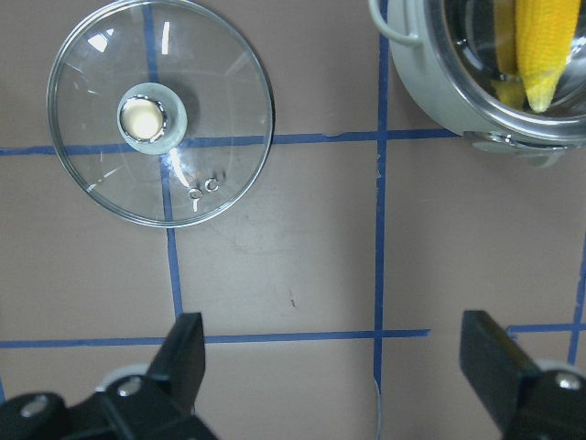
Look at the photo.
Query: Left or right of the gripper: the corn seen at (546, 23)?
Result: right
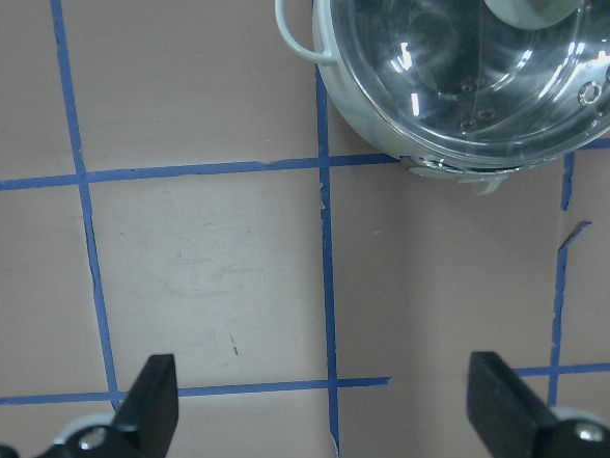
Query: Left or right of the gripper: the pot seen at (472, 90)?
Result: right
